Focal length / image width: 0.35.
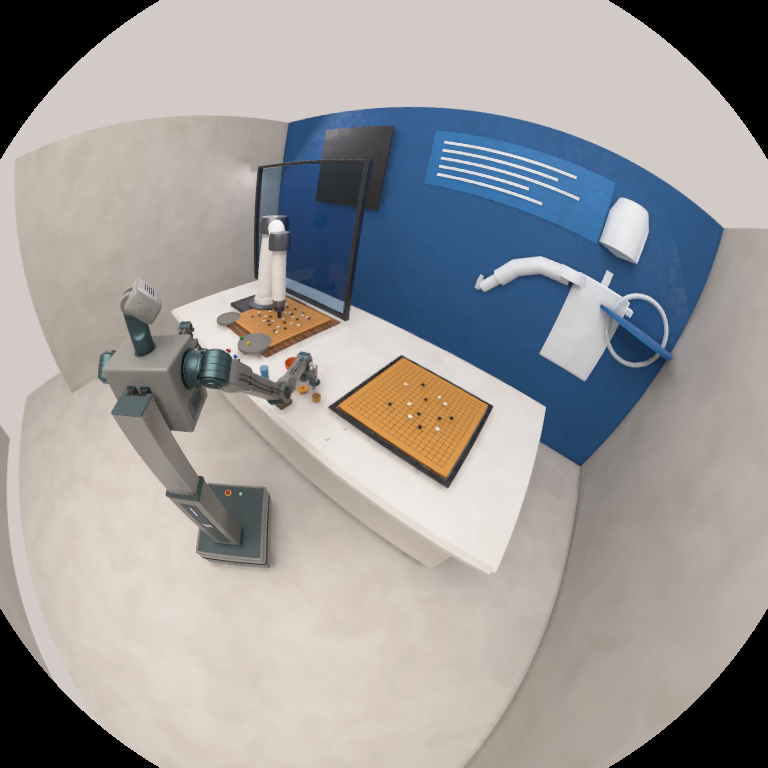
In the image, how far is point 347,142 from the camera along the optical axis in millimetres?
2179

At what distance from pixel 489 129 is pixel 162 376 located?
287.3cm

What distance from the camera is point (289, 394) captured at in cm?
113.0

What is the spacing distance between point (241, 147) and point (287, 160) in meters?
0.759

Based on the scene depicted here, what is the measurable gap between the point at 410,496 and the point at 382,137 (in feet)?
10.536

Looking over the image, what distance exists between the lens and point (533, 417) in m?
1.754

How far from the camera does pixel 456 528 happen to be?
3.481 feet

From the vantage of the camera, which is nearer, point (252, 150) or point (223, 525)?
point (223, 525)

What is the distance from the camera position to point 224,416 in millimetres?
2205

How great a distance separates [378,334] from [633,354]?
2382 mm

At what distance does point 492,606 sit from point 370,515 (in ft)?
3.779

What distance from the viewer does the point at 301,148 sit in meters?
2.554

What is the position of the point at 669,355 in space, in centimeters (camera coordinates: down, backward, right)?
(-23.7, -130.2, 237.0)

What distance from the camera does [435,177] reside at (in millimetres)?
2009

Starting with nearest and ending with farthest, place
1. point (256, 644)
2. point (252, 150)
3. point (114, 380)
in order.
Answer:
point (114, 380), point (256, 644), point (252, 150)

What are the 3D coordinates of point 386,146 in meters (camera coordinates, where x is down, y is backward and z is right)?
(-2.465, -2.013, 0.026)

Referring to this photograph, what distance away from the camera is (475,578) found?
58.87 inches

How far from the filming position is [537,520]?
1.904m

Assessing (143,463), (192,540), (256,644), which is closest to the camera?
(256,644)

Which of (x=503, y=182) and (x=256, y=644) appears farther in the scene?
(x=503, y=182)

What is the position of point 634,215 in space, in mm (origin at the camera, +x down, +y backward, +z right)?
(-1261, -1076, 1875)

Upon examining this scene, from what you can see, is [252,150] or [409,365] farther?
[252,150]

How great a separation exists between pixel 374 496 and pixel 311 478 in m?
0.863
